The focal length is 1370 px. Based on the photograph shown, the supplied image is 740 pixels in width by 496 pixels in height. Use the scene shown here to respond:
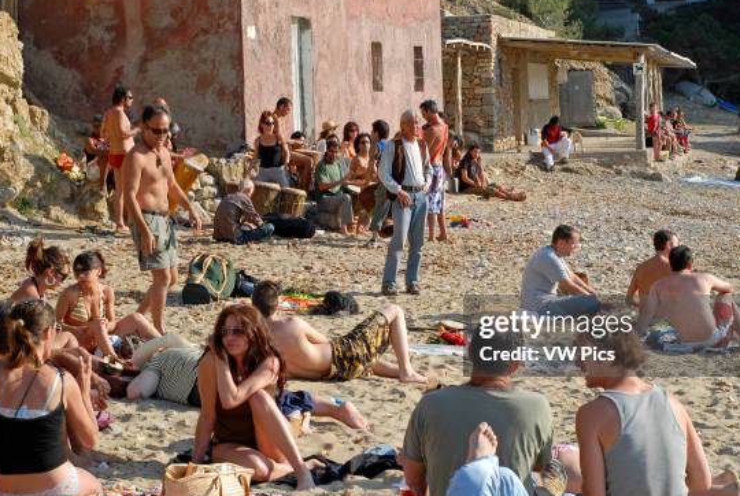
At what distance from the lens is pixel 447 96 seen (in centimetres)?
2780

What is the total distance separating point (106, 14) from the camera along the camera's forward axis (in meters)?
17.4

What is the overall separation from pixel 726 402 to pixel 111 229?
26.5 ft

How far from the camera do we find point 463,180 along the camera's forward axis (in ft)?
66.6

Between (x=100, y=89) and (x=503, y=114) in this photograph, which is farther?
(x=503, y=114)

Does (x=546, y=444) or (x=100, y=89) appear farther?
(x=100, y=89)

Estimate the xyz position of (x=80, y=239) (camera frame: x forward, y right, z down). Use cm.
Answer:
(1416, -299, -9)

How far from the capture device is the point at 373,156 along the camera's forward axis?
52.1ft

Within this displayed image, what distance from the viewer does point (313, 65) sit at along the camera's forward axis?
18814 mm

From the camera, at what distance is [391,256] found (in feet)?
38.1

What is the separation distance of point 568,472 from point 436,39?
18.3 meters

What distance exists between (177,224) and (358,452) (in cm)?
824

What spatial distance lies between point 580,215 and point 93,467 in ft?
42.6

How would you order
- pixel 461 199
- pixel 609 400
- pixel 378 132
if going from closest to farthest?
pixel 609 400, pixel 378 132, pixel 461 199

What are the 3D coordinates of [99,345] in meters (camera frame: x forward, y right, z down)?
(8.19, -1.61, 0.58)

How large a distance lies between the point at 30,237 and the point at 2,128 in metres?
1.58

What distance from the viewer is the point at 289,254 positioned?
45.4 feet

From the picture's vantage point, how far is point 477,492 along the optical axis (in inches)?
185

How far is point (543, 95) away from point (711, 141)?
6173mm

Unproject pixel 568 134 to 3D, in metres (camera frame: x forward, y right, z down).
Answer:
(28.75, 4.16, -2.38)

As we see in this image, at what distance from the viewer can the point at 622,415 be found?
4.91 metres

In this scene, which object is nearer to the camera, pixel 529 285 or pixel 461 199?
pixel 529 285

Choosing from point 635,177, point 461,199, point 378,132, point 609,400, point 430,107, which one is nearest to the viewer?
point 609,400
